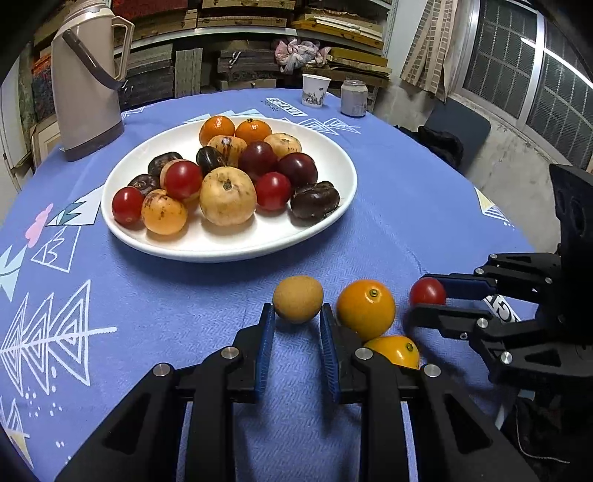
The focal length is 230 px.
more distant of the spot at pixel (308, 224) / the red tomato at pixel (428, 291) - The spot at pixel (308, 224)
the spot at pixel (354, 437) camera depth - 95 mm
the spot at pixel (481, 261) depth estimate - 203 mm
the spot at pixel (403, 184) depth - 281 mm
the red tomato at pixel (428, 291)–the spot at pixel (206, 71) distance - 1861 mm
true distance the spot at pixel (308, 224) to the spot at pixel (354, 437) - 157 mm
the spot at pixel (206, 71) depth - 1173 mm
